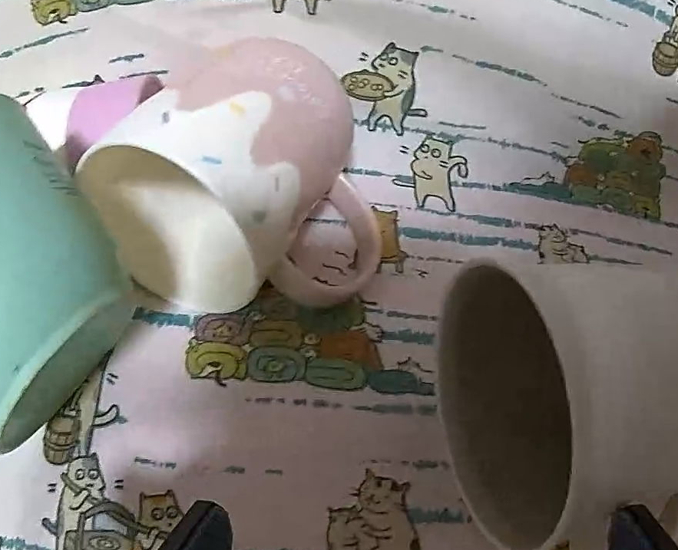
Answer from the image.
Q: Find the distance between the spot at (x=51, y=337) and the camera. Answer in cm. Leave out the unit.
A: 10.6
Q: distance from camera to the spot at (x=153, y=139) (cm)? Leave out the unit.
A: 12.9
Q: Depth of the spot at (x=126, y=313) from the viewer (cm)? Leave out the unit.
A: 15.4
Q: Relative to the camera, is the spot at (x=426, y=139) farther off than the spot at (x=347, y=466)?
A: yes
Q: Work out how far the spot at (x=242, y=491) is from the camera's viewpoint. Answer in cm. Leave out the unit.
A: 14.0
